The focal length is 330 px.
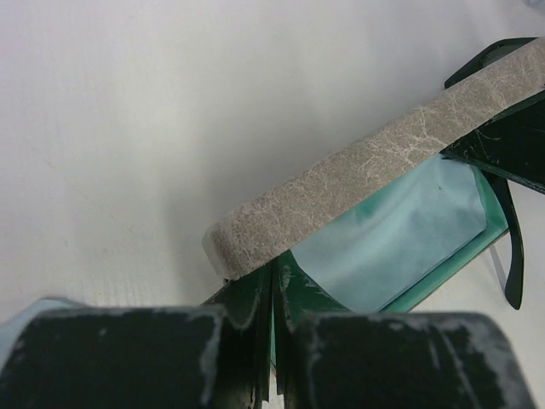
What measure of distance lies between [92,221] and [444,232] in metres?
0.184

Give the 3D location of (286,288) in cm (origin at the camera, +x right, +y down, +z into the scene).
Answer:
(0.2, 2.3, 8.9)

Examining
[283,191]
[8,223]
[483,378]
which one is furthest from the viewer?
[8,223]

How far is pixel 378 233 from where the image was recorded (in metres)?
0.177

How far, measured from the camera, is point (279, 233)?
3.64 inches

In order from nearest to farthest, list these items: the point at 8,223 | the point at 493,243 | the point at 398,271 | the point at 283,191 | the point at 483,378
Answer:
the point at 483,378
the point at 283,191
the point at 8,223
the point at 398,271
the point at 493,243

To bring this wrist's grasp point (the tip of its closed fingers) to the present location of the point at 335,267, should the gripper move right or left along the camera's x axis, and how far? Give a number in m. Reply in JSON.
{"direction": "right", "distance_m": 0.032}

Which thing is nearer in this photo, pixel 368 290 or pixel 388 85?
pixel 368 290

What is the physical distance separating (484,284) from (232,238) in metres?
0.178

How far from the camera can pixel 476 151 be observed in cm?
16.7

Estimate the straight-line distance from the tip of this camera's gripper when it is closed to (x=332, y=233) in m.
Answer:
0.037

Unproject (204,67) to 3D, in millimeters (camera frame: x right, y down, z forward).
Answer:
(-40, -74, 180)

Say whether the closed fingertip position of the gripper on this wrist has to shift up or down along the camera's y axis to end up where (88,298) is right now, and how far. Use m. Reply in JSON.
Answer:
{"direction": "down", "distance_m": 0.023}

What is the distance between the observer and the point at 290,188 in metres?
0.095

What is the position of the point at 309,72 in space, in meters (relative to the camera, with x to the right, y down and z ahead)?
(0.019, -0.077, 0.195)

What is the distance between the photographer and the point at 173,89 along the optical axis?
0.571 ft

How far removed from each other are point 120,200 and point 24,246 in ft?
0.144

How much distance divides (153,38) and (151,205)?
9.1 cm

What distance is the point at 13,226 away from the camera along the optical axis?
145mm

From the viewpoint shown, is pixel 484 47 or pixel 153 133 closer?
pixel 153 133

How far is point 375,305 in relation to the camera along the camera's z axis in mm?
171

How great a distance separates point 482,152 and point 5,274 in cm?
22.8

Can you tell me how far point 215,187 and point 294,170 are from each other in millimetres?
44

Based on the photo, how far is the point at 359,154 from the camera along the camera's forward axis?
10.0 centimetres

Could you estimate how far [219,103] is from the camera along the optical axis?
0.179 metres

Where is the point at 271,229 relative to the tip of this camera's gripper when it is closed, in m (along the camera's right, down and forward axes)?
(0.001, -0.012, -0.057)

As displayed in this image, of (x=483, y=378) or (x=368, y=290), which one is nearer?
(x=483, y=378)
